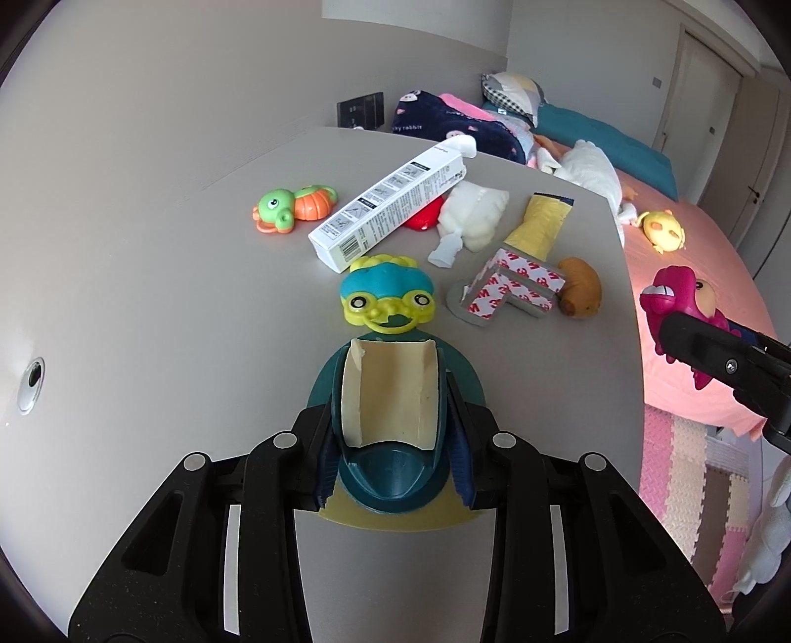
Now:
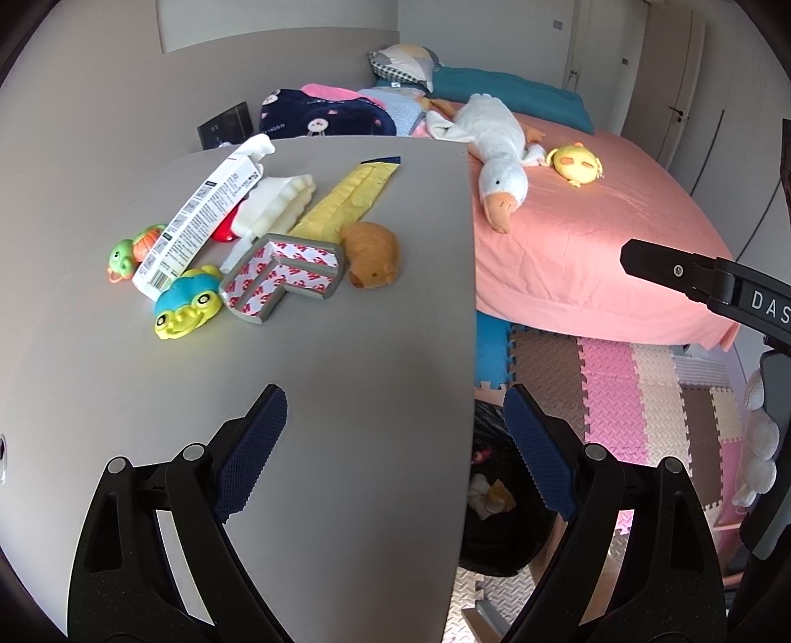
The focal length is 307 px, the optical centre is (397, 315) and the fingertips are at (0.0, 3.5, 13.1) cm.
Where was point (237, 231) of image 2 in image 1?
[447, 225]
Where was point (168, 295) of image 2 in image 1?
[372, 276]
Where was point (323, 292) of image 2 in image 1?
[547, 312]
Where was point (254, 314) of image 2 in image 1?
[486, 316]
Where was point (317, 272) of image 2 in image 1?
[536, 291]
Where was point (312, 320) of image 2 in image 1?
[530, 335]
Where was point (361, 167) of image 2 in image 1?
[544, 200]
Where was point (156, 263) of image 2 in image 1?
[353, 227]
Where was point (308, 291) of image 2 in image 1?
[533, 307]
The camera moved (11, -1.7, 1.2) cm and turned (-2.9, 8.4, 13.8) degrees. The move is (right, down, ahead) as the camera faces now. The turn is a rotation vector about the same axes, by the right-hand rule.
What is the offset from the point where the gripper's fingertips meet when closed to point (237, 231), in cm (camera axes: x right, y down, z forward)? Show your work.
Same point in image 1: (447, 225)
Lens distortion: too large to triangulate
Depth by eye ≈ 20.7 cm
Right of the camera ≈ -12.3 cm
Down from the camera ≈ -6.5 cm
From the fingertips = (right, down, depth) − fingertips = (-12.3, -6.5, 20.7) − (0.0, 3.5, 13.1) = (-12.3, -10.0, 7.6) cm
Between the fingers? no
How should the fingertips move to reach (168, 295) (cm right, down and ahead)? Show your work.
Same point in image 1: (372, 276)
Lens distortion: too large to triangulate
Depth by eye ≈ 15.7 cm
Right of the camera ≈ -14.8 cm
Down from the camera ≈ -1.3 cm
From the fingertips = (right, down, depth) − fingertips = (-14.8, -1.3, 15.7) − (0.0, 3.5, 13.1) = (-14.8, -4.8, 2.6) cm
Between the fingers? no
